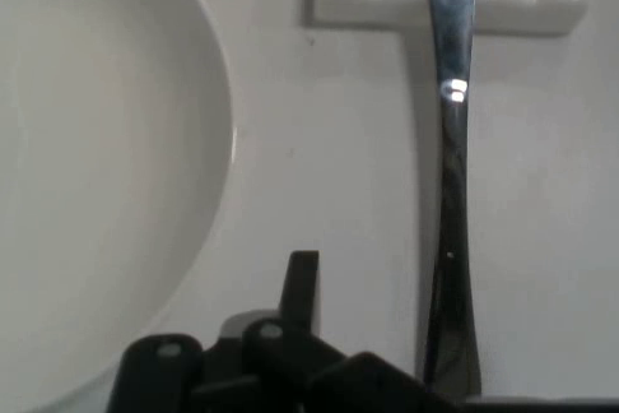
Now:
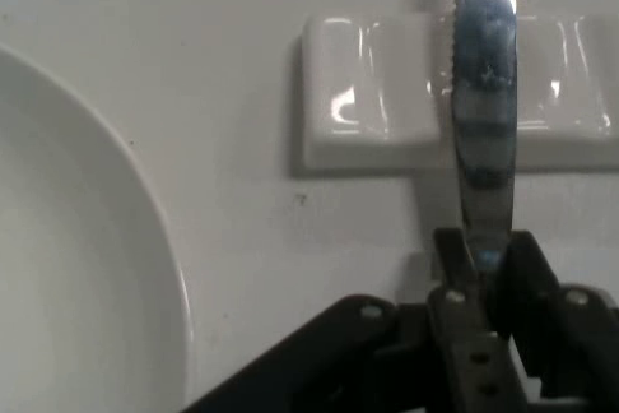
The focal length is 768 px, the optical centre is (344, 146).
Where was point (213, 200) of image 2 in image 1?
[247, 40]
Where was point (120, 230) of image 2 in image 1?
[184, 49]
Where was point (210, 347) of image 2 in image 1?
[244, 140]
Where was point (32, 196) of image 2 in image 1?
[116, 26]
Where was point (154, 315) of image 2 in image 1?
[209, 107]
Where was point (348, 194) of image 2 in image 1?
[346, 42]
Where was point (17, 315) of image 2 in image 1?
[106, 107]
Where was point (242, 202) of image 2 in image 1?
[268, 42]
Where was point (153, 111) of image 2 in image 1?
out of view
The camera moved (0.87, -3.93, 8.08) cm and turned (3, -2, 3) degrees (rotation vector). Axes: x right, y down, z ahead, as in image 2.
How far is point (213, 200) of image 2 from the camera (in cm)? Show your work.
Same point in image 1: (247, 40)
Lens distortion: small
With the camera's turn undone = (247, 40) rotated by (-3, 2, -3) degrees = (270, 85)
Parallax in y = 85 - 200 = -115 px
Pixels from centre = 85 - 146 = -61 px
Depth = (focal length * move down - pixels from centre * move ahead) / parallax = (768 * (-3.93) - (-61) * 8.08) / (-115) = (-3018.24 - (-492.88)) / (-115) = -2525.36 / (-115) = 22.0 cm
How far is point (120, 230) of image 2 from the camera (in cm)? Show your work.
Same point in image 1: (184, 49)
Lens distortion: small
With the camera's turn undone = (184, 49) rotated by (-3, 2, -3) degrees = (209, 98)
Parallax in y = 98 - 230 = -132 px
Pixels from centre = 98 - 146 = -48 px
Depth = (focal length * move down - pixels from centre * move ahead) / parallax = (768 * (-3.93) - (-48) * 8.08) / (-132) = (-3018.24 - (-387.84)) / (-132) = -2630.4 / (-132) = 19.9 cm
